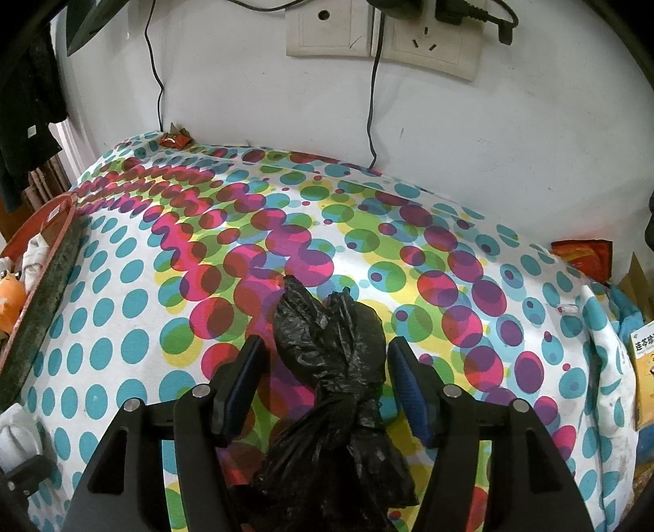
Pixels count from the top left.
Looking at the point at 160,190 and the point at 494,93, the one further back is the point at 160,190.
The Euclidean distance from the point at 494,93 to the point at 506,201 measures 99mm.
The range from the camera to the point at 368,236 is 174mm.
